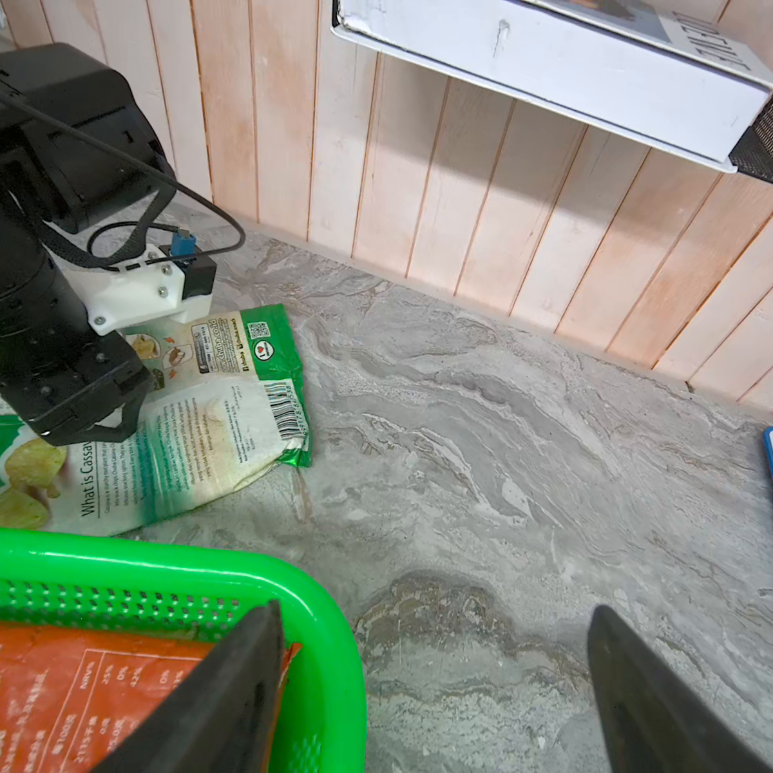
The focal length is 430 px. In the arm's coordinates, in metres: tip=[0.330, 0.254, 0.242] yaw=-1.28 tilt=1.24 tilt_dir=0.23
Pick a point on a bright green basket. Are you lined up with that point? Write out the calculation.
Bright green basket: at (69, 581)
Where the gripper would land if lowered vertically: (363, 753)
Gap right in the image: about -0.153 m
Gap up in the image: about 0.048 m
Image right, in the arm's axes = (cos(yaw), sin(yaw)) = (cos(-1.28), sin(-1.28)) = (0.287, -0.958)
Image up, in the arm's axes = (-sin(yaw), cos(yaw)) = (0.958, 0.287)
Move = gap right * image right + gap up * image up = -0.153 * (0.287, -0.958) + 0.048 * (0.958, 0.287) = (0.002, 0.160) m
New position = tip + move = (0.330, 0.254) + (0.002, 0.160) = (0.332, 0.414) m
Length of the move = sqrt(0.002^2 + 0.160^2) = 0.160 m
Lined up (within 0.02 m)? 0.160 >= 0.02, so no
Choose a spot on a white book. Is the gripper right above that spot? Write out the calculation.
White book: at (641, 71)
Where the gripper would land if lowered vertically: (363, 753)
Gap right in the image: about 0.110 m
Gap up in the image: about 0.272 m
Image right, in the arm's axes = (cos(yaw), sin(yaw)) = (cos(-1.28), sin(-1.28)) = (0.287, -0.958)
Image up, in the arm's axes = (-sin(yaw), cos(yaw)) = (0.958, 0.287)
Move = gap right * image right + gap up * image up = 0.110 * (0.287, -0.958) + 0.272 * (0.958, 0.287) = (0.292, -0.027) m
New position = tip + move = (0.330, 0.254) + (0.292, -0.027) = (0.622, 0.227) m
Length of the move = sqrt(0.292^2 + (-0.027)^2) = 0.293 m
Lined up (within 0.02 m)? 0.293 >= 0.02, so no
